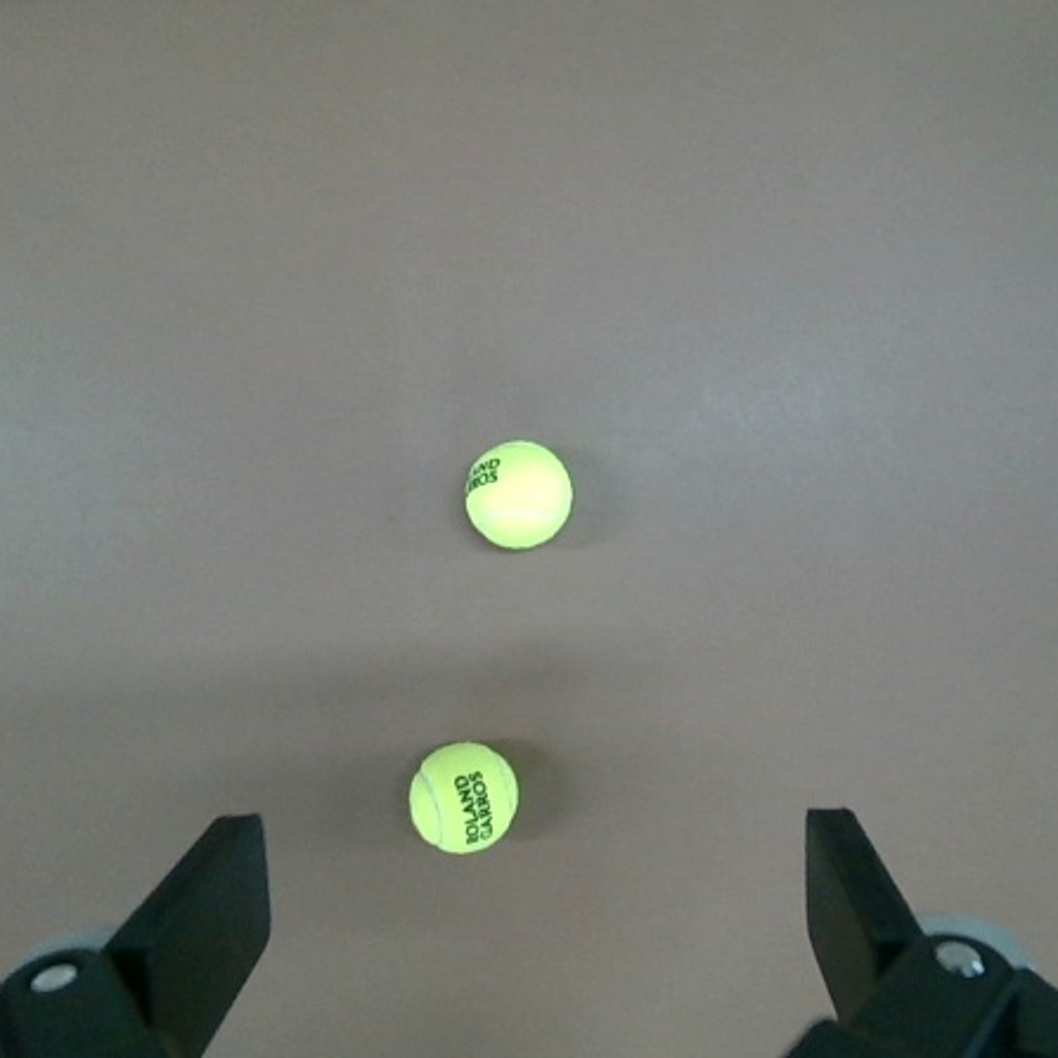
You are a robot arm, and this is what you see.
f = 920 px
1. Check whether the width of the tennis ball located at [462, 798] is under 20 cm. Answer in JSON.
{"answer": true}
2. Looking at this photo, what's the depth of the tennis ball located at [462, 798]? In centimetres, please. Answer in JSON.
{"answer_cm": 55.5}
